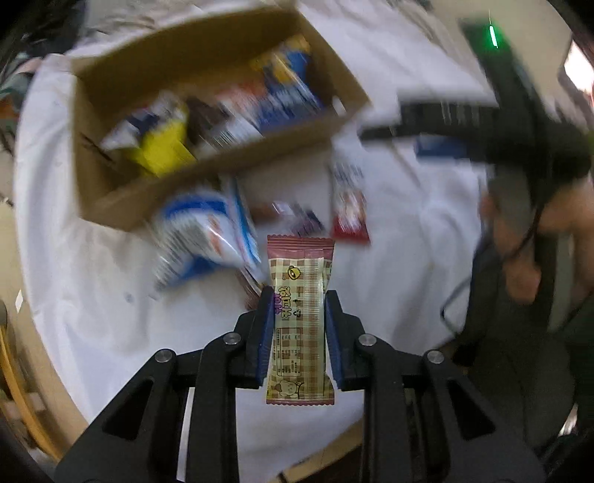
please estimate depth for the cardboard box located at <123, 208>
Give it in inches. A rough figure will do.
6
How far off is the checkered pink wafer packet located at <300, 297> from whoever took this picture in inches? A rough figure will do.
4
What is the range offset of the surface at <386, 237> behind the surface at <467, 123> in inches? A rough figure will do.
6
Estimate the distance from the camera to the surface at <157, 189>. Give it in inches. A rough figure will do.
6
